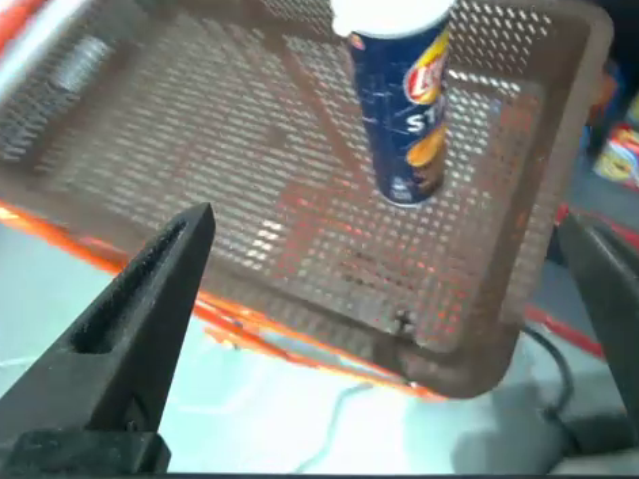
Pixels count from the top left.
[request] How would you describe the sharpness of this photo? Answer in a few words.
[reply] Somewhat blurry
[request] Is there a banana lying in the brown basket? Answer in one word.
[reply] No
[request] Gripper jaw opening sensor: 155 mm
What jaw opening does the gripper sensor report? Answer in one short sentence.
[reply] The gripper sensor reports a jaw opening of 155 mm.
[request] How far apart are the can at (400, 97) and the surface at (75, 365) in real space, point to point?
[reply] about 26.0 cm
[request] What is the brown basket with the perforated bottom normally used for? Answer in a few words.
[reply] Holding or carrying items
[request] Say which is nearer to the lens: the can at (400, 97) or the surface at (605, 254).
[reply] the surface at (605, 254)
